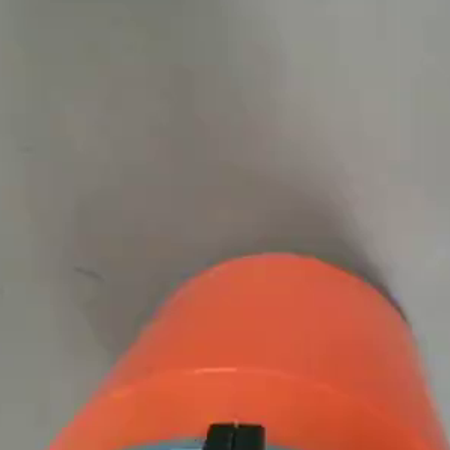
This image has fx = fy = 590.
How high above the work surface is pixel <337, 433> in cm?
18.6 cm.

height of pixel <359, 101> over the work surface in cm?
0.0 cm.

